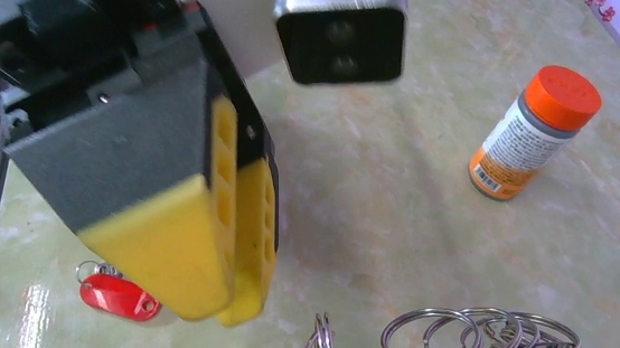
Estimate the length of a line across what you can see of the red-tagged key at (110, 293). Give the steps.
Physical size ≈ 5.0 cm
Endpoints: (80, 284), (158, 309)
Size in the image = √((158 − 80)² + (309 − 284)²) = 82 px
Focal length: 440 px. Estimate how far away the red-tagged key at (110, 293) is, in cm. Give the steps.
Depth = focal length × physical size / size in the image = 440 × 5.0 / 82 = 26.8 cm
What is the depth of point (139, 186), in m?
0.105
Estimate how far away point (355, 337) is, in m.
0.297
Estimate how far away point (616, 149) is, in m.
0.473
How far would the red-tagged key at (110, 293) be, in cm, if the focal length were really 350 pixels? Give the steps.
Depth = focal length × physical size / size in the image = 350 × 5.0 / 82 = 21.3 cm
